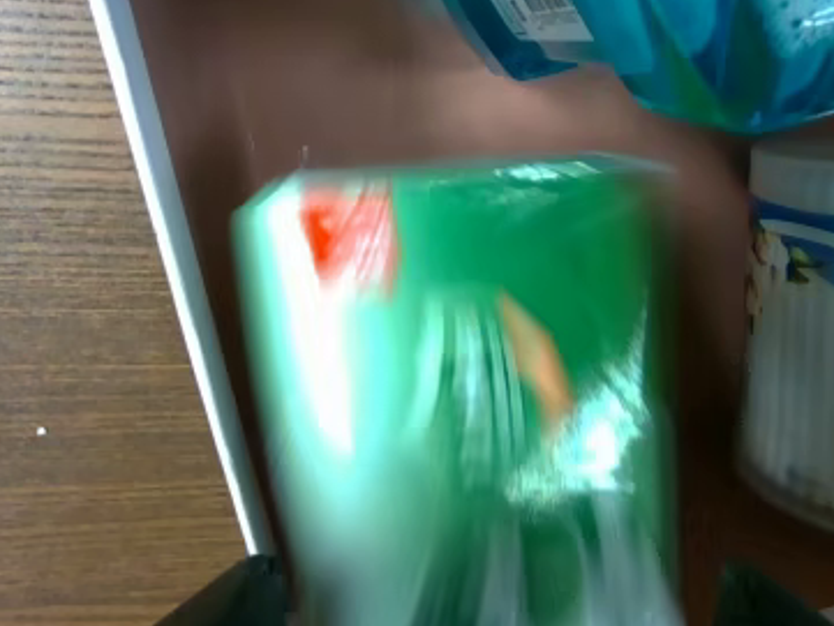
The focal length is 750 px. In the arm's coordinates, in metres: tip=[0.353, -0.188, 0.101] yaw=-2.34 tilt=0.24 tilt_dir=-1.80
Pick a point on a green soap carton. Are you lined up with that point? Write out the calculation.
Green soap carton: pixel (449, 282)
Where the gripper would land: (414, 315)
Offset right in the image ≈ -0.004 m
Offset up in the image ≈ 0.038 m
Image right, in the arm's axes = (cos(yaw), sin(yaw)) = (cos(-2.34), sin(-2.34)) = (-0.696, -0.718)
Image up, in the arm's axes = (-sin(yaw), cos(yaw)) = (0.718, -0.696)
Move = offset right × image right + offset up × image up = -0.004 × (-0.696, -0.718) + 0.038 × (0.718, -0.696) = (0.030, -0.024) m
Goal = tip + move = (0.353, -0.188) + (0.030, -0.024) = (0.383, -0.212) m
Distance to move = √(0.030² + (-0.024)²) = 0.038 m
Lined up (within 0.02 m)? 0.038 ≥ 0.02, so no
